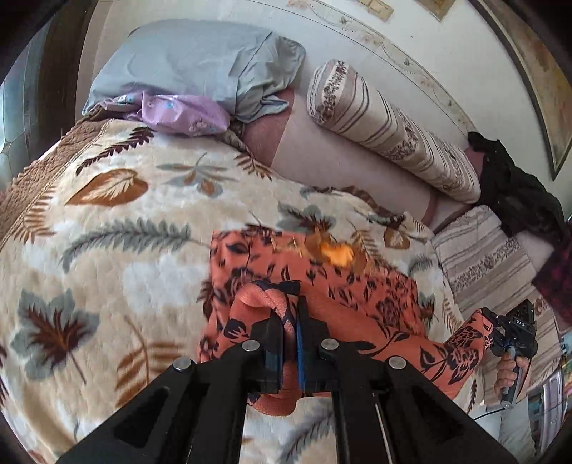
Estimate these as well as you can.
1. distance camera the point at x=222, y=155
Give it in centimetres. Leave out the unit.
48.7
2. Guess how far the point at x=306, y=250 is from the lens. Give it in centimetres. Leave out the unit.
41.0
3. Estimate the real-world distance between the point at x=385, y=89 and the point at x=306, y=250. Give it in centimetres. Leave out the unit.
75.2
